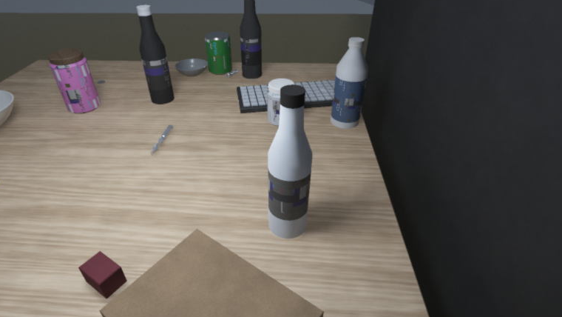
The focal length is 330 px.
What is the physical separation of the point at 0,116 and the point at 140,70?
0.413 m

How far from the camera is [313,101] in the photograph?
2.776 feet

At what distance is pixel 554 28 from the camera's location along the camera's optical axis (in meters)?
0.324

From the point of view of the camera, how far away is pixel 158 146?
0.693 metres

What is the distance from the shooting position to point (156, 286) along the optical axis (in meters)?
0.409

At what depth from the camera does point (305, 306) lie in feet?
1.297

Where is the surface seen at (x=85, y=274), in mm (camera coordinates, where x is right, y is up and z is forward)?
(-252, -149, 418)

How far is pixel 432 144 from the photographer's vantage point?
1.891ft

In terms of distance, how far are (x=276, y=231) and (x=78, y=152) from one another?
0.468 metres

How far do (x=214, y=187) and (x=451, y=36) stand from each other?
454 millimetres

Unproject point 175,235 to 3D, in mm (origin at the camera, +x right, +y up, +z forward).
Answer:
(-164, -119, 510)

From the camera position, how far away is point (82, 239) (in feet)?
1.638

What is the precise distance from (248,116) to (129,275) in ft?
1.521

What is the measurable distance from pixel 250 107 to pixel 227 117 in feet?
0.205

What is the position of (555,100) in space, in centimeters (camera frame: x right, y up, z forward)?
(25.0, 5.3, 32.0)

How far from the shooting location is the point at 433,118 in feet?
1.882

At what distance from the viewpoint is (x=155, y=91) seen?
0.834 metres
